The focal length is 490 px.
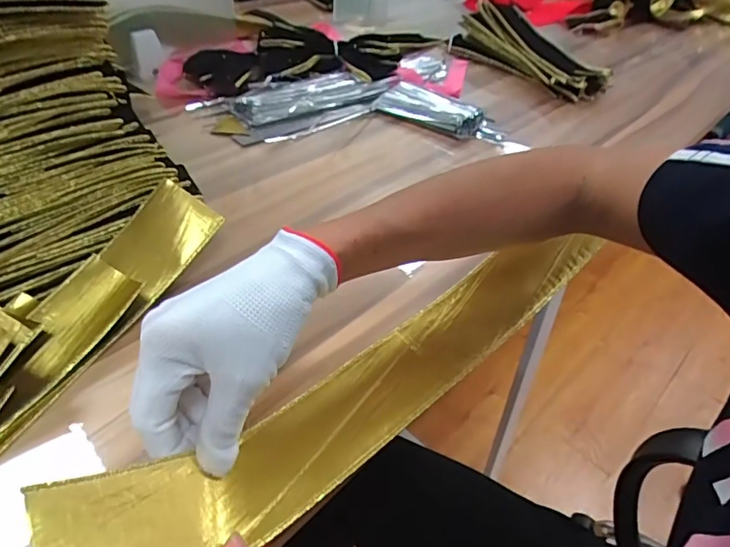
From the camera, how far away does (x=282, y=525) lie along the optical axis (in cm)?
25.5

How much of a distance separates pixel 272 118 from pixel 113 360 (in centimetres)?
37.0

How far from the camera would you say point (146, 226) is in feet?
1.250

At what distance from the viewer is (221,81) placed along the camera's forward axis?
0.682 meters

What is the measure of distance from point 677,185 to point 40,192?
42.8cm

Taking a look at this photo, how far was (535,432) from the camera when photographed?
1.238 m

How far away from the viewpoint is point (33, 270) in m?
0.353

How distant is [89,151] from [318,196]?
206mm

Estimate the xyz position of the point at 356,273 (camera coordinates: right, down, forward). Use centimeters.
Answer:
(-0.6, 0.0, 30.2)

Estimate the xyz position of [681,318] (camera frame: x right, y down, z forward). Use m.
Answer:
(0.998, 0.142, 1.555)

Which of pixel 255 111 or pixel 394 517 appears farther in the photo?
pixel 255 111

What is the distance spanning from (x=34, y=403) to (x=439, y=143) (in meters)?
0.485

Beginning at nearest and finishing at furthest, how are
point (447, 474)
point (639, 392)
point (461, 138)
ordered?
1. point (447, 474)
2. point (461, 138)
3. point (639, 392)

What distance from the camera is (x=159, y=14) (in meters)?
0.761

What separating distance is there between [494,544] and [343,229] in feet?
1.296

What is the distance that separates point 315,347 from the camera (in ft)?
1.155

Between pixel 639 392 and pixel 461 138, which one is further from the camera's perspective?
pixel 639 392

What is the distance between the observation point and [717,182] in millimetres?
257

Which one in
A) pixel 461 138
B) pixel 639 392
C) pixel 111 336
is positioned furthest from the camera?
pixel 639 392

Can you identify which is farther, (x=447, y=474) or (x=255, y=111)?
(x=255, y=111)

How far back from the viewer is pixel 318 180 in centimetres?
51.0

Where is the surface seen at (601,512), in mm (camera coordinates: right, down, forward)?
(524, 532, 1092)

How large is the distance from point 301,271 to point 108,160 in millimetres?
240
